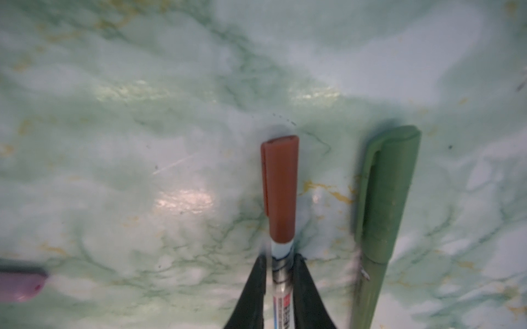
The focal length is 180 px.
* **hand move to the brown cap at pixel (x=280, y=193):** right: 0 cm / up: 5 cm / back: 1 cm
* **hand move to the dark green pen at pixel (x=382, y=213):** right: 5 cm / up: 3 cm / back: 0 cm
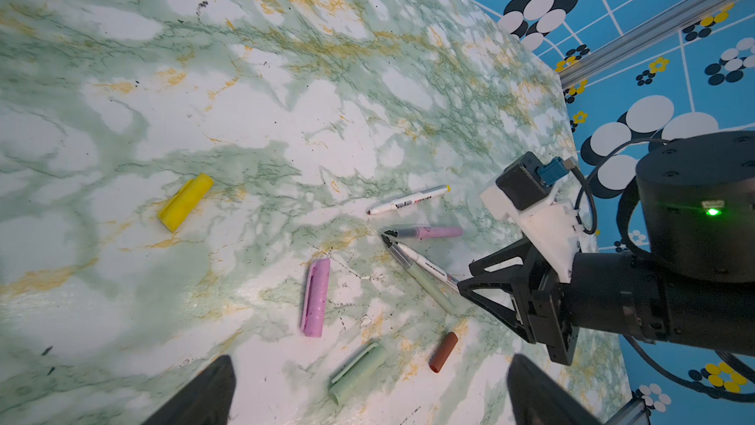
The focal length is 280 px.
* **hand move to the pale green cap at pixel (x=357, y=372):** left: 1 cm / down: 13 cm / forward: 9 cm
